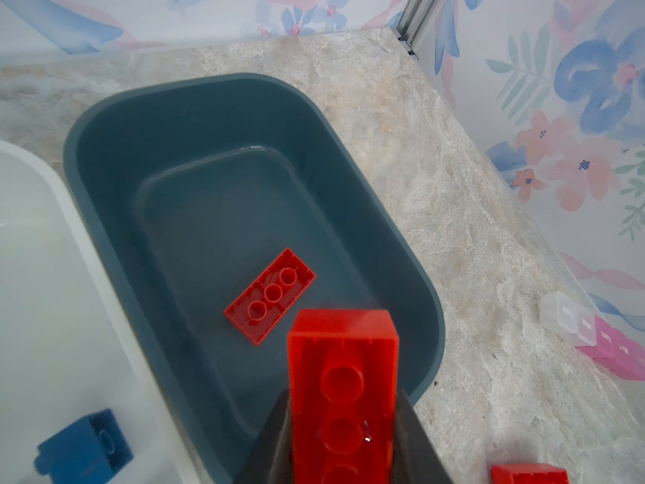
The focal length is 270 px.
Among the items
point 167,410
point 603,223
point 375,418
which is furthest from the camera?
point 603,223

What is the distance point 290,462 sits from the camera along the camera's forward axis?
0.083 metres

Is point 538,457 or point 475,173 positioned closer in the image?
point 538,457

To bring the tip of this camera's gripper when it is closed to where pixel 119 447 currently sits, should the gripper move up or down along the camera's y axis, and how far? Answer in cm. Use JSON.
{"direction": "down", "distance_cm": 5.4}

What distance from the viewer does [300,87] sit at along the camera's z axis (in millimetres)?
318

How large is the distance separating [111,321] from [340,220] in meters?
0.169

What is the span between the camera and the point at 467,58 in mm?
424

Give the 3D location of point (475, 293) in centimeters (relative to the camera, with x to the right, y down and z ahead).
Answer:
(16.8, 5.3, 28.4)

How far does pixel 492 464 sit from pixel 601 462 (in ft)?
0.472

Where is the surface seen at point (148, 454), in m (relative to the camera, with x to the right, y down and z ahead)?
(-0.104, 0.119, 0.167)

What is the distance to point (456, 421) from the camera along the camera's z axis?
8.97 inches

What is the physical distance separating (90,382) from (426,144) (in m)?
0.385

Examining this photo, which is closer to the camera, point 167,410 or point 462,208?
point 167,410

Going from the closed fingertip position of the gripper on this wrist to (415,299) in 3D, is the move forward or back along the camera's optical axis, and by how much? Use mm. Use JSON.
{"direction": "forward", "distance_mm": 110}

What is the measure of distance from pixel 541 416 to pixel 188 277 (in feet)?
1.148

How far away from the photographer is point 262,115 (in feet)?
0.769

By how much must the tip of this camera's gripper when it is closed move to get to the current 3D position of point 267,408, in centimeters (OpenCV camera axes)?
(-4.3, 5.5, 9.6)

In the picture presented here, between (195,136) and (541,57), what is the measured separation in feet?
1.449

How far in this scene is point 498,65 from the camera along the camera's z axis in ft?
1.291

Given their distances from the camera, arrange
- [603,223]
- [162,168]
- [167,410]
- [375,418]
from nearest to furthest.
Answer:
[375,418] → [167,410] → [162,168] → [603,223]

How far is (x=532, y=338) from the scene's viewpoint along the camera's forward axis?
0.936 feet

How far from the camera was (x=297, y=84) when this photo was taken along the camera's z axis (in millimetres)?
319

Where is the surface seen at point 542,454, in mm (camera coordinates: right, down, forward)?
(210, 189, 239)

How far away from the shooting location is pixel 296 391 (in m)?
0.081

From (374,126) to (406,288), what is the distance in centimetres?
20.8

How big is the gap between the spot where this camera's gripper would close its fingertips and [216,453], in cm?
7.2

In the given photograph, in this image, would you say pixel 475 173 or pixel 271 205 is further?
pixel 475 173
